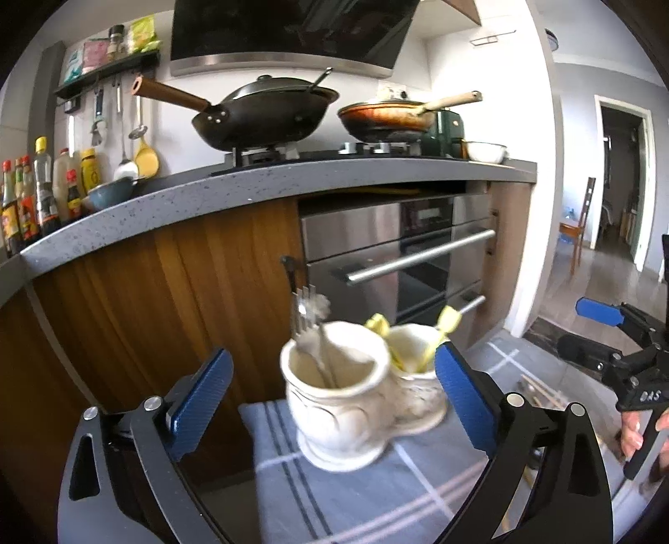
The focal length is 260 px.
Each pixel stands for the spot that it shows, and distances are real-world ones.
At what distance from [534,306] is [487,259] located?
0.635 metres

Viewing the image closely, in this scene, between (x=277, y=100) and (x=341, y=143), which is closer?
(x=277, y=100)

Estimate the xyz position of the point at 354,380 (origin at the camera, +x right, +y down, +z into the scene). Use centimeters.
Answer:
(1.8, 9.6, 22.4)

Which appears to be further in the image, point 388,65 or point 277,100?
point 388,65

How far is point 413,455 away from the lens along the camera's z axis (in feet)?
0.776

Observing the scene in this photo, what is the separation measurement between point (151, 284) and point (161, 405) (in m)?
0.311

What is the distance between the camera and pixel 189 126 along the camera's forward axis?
0.648m

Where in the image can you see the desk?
(356, 502)

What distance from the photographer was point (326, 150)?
3.073 ft

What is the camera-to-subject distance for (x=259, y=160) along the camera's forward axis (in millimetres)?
561

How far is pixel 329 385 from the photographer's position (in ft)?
0.712

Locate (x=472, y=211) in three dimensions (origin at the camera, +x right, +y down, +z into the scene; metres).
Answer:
(0.376, -0.178, 0.615)

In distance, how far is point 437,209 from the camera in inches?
21.21

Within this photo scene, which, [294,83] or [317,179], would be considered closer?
[317,179]

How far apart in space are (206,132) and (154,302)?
1.308ft

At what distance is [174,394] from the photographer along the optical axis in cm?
7.0

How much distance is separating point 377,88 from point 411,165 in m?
0.828

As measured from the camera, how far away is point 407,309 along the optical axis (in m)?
0.600
